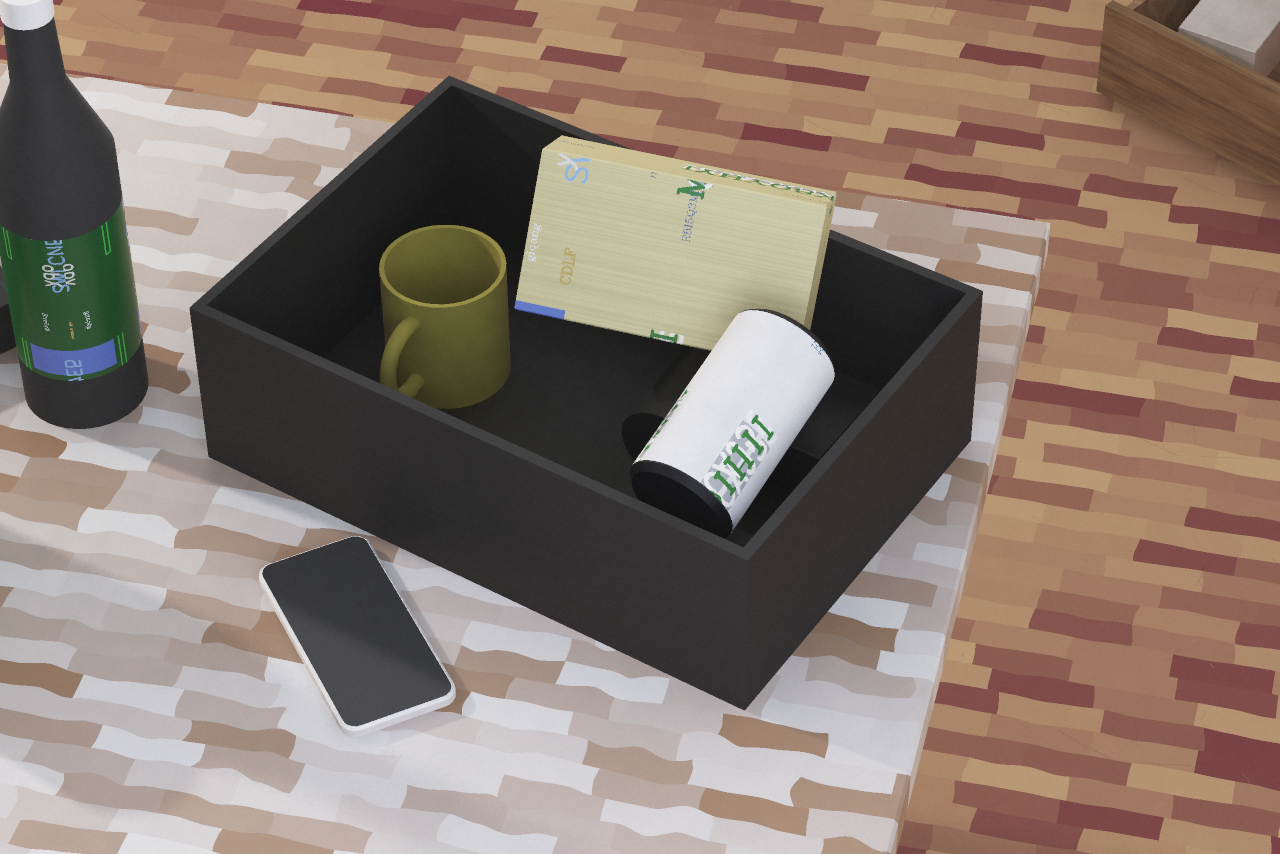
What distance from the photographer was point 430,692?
1936 millimetres

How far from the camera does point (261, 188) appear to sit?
2272 mm

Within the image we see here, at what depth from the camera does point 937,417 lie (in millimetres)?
2026

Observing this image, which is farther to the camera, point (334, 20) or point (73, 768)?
point (334, 20)

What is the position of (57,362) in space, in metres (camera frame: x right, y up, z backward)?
(-0.348, 0.039, -2.069)

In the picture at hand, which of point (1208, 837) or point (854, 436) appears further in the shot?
point (1208, 837)

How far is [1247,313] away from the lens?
3.21 meters

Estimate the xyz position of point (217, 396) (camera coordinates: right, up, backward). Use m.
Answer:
(-0.249, 0.018, -2.043)

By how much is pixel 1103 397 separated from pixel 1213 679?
13.75 inches

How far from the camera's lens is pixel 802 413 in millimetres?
1923

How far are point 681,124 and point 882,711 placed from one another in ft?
5.10

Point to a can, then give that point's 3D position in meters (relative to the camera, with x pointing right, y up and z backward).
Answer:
(734, 421), at (0.052, 0.003, -1.894)

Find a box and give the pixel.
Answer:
[668, 243]

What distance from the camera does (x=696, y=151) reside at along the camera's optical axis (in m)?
3.38

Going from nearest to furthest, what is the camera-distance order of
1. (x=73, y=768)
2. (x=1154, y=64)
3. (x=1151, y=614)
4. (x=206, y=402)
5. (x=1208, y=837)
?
(x=73, y=768) < (x=206, y=402) < (x=1208, y=837) < (x=1151, y=614) < (x=1154, y=64)

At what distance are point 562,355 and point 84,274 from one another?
306mm

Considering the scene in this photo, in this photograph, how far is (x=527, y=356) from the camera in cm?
214.7

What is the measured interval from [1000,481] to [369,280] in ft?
3.35

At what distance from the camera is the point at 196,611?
6.543 ft
